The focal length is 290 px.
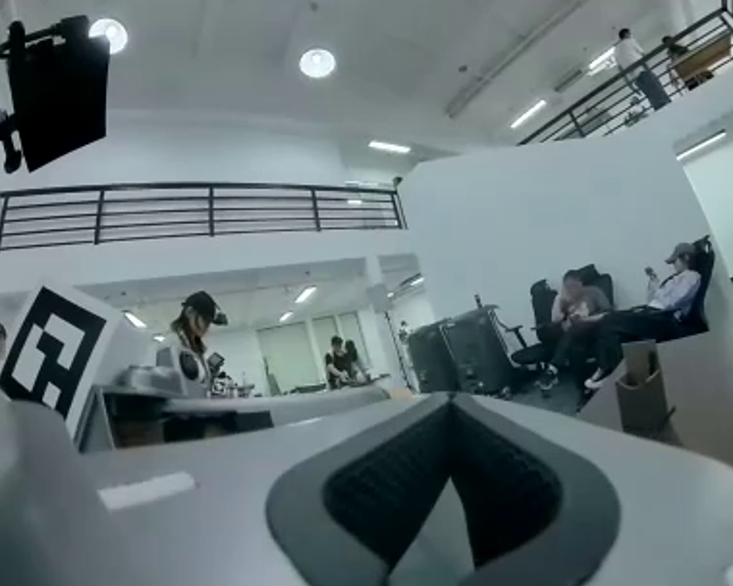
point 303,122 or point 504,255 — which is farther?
point 303,122

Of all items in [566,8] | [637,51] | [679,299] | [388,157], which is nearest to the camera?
[679,299]

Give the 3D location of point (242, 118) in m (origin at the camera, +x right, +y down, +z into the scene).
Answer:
(-2.559, -3.166, 5.102)

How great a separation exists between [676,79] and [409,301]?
8.146m

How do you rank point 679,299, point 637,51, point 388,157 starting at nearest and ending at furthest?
point 679,299, point 637,51, point 388,157

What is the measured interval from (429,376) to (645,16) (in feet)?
29.433

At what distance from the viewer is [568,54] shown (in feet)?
14.257

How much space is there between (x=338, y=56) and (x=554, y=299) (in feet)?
19.231

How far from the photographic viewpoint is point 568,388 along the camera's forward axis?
2.345 meters

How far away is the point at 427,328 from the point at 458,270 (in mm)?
960

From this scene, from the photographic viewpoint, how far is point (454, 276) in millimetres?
4213

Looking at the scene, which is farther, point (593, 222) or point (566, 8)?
point (566, 8)

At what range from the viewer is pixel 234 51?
4.368 meters

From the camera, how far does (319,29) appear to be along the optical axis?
165.05 inches

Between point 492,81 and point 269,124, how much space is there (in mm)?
5178

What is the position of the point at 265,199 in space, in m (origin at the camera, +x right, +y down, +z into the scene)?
(-1.669, -1.436, 4.661)

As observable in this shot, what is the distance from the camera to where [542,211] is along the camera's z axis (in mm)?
2738

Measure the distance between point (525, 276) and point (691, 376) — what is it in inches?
114.14

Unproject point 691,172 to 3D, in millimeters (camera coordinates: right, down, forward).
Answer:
(4952, -1799, 2429)

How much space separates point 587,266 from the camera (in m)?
2.285

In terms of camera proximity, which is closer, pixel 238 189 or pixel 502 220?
pixel 502 220

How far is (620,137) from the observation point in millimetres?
1830

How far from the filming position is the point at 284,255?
14.134 feet
